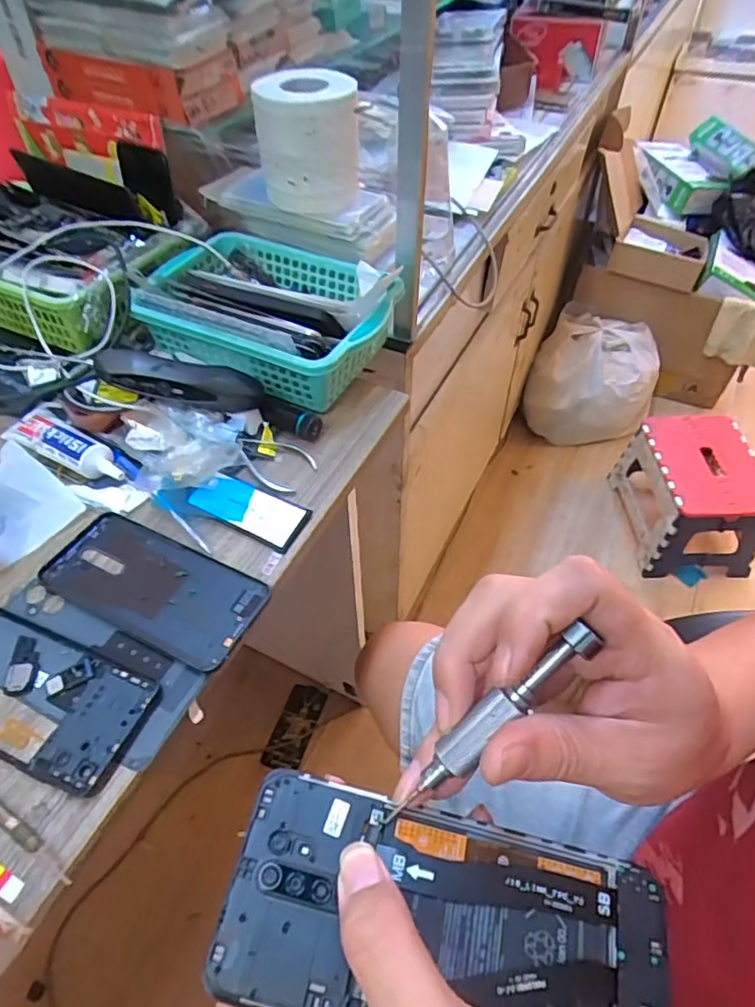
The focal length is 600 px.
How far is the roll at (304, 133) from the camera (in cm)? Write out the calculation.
Opposite edges: (304, 68), (304, 215)
Actual span across the view: about 14.3 cm
Span in the image = 215 - 68 = 147 px
Depth = focal length * actual span / span in the image = 600 * 14.3 / 147 = 58.4 cm
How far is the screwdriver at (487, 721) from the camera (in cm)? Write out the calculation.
Opposite edges: (382, 830), (592, 628)
Actual span across the view: about 10.7 cm
Span in the image = sqrt((592 - 382)^2 + (830 - 628)^2) = 291 px
Depth = focal length * actual span / span in the image = 600 * 10.7 / 291 = 22.1 cm
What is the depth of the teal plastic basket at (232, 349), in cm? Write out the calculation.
Opposite edges: (154, 271), (374, 358)
Actual span across the view: about 23.0 cm
Span in the image = sqrt((374 - 154)^2 + (358 - 271)^2) = 237 px
Depth = focal length * actual span / span in the image = 600 * 23.0 / 237 = 58.2 cm
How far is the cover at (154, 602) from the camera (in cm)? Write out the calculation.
Opposite edges: (66, 546), (242, 637)
Actual span across the view: about 14.5 cm
Span in the image = sqrt((242 - 66)^2 + (637 - 546)^2) = 198 px
Depth = focal length * actual span / span in the image = 600 * 14.5 / 198 = 43.9 cm
